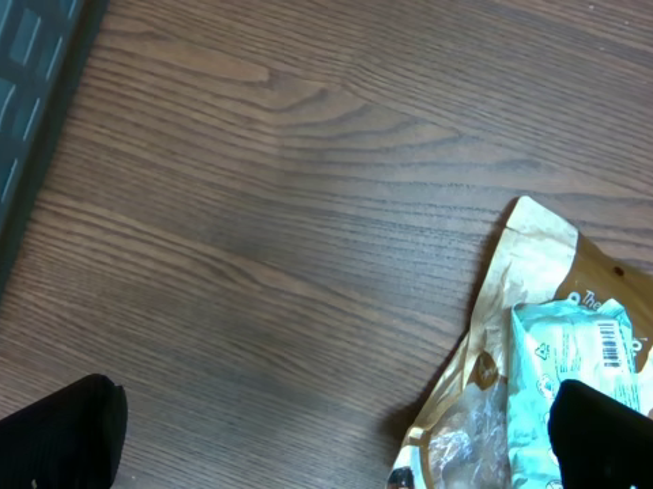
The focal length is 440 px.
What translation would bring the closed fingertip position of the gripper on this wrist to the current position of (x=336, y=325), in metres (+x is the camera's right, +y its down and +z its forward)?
(0.007, 0.019, 0.193)

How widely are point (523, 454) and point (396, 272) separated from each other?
125 millimetres

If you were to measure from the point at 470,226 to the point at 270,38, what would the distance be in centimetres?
18.0

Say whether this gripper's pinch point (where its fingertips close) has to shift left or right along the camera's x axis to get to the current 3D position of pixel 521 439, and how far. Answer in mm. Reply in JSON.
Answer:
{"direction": "right", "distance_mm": 107}

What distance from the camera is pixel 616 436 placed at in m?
0.074

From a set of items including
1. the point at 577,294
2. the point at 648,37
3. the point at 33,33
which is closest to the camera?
the point at 33,33

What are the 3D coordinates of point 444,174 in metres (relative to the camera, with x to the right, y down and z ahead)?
(0.077, -0.046, 0.288)

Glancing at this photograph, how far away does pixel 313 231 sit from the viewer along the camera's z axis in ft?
0.948

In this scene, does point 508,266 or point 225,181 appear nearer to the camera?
point 508,266

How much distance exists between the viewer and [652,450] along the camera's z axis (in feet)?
0.217

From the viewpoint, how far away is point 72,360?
292 mm

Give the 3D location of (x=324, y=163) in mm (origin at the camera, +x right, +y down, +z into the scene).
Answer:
(-1, -53, 290)

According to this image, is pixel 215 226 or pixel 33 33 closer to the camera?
pixel 33 33

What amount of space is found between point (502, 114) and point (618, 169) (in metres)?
0.084

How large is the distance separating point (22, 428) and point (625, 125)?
0.343 metres

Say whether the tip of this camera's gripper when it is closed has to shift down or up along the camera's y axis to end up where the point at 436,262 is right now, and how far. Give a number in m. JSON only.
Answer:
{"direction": "up", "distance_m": 0.022}

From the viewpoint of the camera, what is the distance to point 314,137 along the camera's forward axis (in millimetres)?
290

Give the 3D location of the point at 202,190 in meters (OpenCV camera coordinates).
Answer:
(-0.082, -0.035, 0.291)

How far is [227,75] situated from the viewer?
29.2cm

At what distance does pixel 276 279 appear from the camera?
289 millimetres

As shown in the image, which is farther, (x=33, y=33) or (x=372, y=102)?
(x=372, y=102)

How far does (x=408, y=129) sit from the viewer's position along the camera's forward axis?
0.947 feet

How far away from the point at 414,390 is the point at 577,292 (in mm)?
116

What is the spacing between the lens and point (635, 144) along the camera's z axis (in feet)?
0.936

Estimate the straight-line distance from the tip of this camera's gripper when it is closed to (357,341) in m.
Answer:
0.196

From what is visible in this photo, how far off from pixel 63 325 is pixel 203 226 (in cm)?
11.5

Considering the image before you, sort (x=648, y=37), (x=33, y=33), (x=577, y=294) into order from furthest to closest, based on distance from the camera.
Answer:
1. (x=648, y=37)
2. (x=577, y=294)
3. (x=33, y=33)
